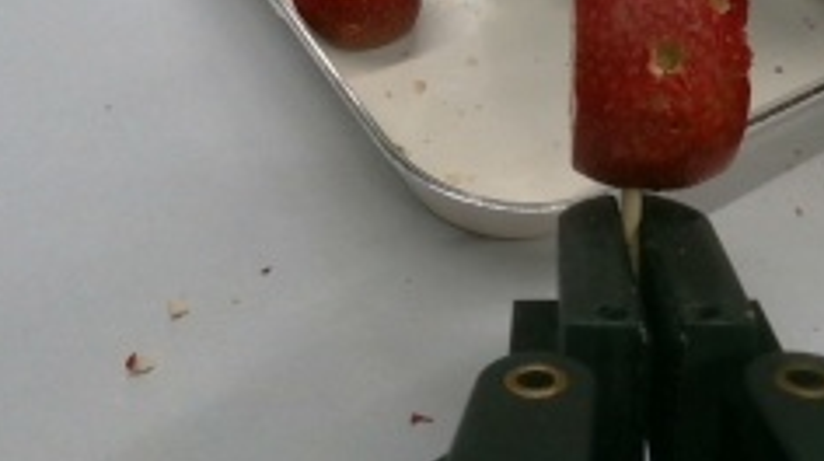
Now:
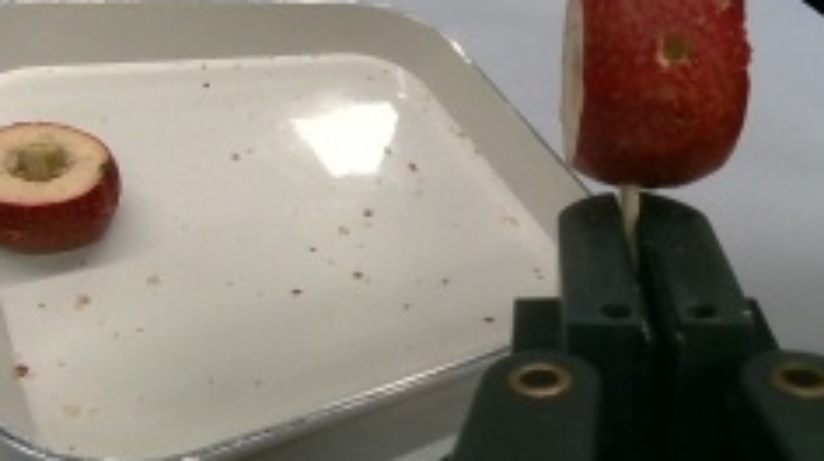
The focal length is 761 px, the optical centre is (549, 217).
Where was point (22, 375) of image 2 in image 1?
[403, 153]
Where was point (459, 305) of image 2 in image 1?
hidden
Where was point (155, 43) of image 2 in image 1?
out of view
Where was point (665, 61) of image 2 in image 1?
moved
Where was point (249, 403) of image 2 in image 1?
hidden
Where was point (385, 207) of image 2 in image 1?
out of view
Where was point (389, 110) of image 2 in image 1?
out of view
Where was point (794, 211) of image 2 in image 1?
out of view
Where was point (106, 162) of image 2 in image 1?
out of view
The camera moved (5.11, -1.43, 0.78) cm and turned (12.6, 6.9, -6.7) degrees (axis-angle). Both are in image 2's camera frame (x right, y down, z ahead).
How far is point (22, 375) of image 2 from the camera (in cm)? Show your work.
Match in image 1: (403, 153)
Lens distortion: small
Without the rotation = (403, 153) rotated by (-12.6, -6.9, 6.7) degrees = (303, 299)
Shift in x = 303 - 22 = 281 px
Pixels from centre = 303 - 549 = -246 px
Depth = (focal length * move right - pixels from centre * move ahead) / shift = (761 * 5.11 - (-246) * 0.78) / 281 = (3888.71 - (-191.88)) / 281 = 4080.59 / 281 = 14.5 cm
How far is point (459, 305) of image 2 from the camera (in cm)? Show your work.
Match in image 1: hidden, so can't triangulate
Estimated depth: about 19.4 cm
